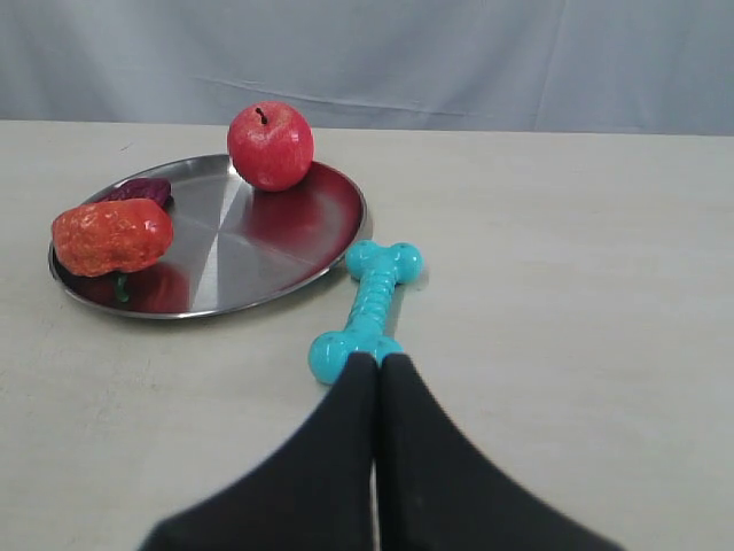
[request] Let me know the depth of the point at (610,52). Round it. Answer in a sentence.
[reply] It's 97 centimetres away.
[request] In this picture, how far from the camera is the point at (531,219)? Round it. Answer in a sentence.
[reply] The depth is 51 centimetres.
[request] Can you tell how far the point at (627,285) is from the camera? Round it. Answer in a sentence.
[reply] I'd say 43 centimetres.
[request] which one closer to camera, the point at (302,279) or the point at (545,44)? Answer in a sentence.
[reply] That's the point at (302,279).
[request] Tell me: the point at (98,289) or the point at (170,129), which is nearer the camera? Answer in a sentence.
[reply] It looks like the point at (98,289) is nearer.
